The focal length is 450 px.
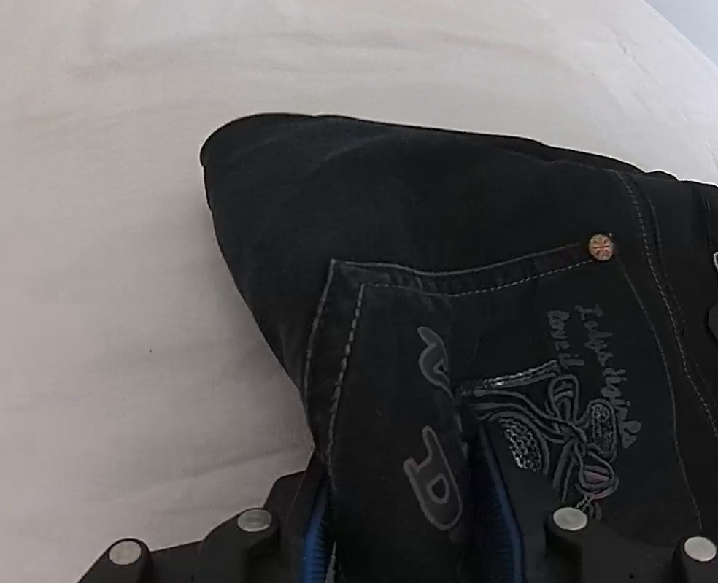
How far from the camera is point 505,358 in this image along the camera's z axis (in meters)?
0.12

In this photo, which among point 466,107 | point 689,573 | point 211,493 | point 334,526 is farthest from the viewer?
point 466,107

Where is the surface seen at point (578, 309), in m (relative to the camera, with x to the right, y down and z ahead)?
(0.071, 0.005, 0.133)

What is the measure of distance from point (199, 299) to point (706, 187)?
0.787 ft

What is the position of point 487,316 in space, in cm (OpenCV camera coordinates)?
(3.8, 0.7, 12.9)

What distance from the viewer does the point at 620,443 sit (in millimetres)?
112

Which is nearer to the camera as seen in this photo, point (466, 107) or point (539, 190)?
point (539, 190)

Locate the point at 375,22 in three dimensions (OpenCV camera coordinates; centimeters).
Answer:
(0.6, -17.5, 25.3)

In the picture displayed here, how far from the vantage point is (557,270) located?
5.48 inches

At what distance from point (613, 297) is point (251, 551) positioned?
0.448 ft

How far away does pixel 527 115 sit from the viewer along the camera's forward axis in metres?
0.23

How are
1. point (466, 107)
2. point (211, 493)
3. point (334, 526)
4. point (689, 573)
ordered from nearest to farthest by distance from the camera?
point (689, 573), point (334, 526), point (211, 493), point (466, 107)

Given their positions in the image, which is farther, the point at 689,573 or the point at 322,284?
the point at 322,284

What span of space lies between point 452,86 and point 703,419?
0.21 m

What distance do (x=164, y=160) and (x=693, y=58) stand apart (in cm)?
57.7

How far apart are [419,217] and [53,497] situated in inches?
5.78

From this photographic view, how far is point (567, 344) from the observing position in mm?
126

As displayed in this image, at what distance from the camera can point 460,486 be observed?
9.6 centimetres

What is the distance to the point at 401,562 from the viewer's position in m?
0.08

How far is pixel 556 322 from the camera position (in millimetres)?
129

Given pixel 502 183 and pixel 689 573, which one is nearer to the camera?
pixel 689 573

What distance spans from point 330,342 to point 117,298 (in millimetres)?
88

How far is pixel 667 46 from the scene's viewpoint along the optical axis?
36.8 centimetres
